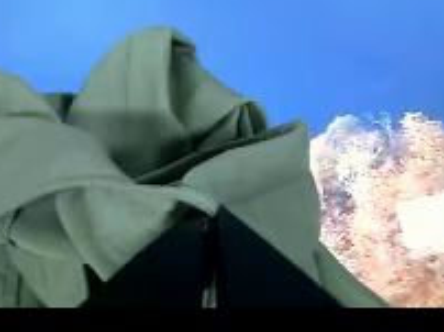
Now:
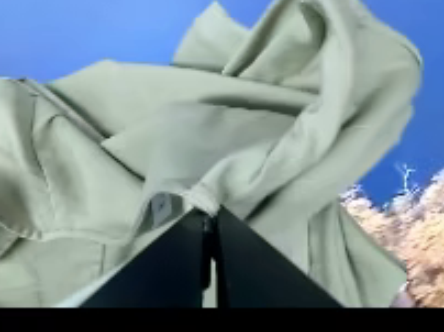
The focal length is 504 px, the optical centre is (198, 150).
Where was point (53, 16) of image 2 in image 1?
out of view
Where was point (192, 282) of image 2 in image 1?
on the gripper
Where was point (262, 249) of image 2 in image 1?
on the gripper
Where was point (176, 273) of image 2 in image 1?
on the gripper
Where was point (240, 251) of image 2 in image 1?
on the gripper
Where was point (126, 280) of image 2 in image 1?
on the gripper
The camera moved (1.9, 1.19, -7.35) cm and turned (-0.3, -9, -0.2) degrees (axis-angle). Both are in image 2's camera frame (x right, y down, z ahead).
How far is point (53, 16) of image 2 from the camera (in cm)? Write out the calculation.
In image 1: out of view, so can't triangulate
Depth ≈ 45.3 cm
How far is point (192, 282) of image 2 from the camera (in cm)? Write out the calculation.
In image 1: it moves with the camera, so can't triangulate
Depth ≈ 13.4 cm
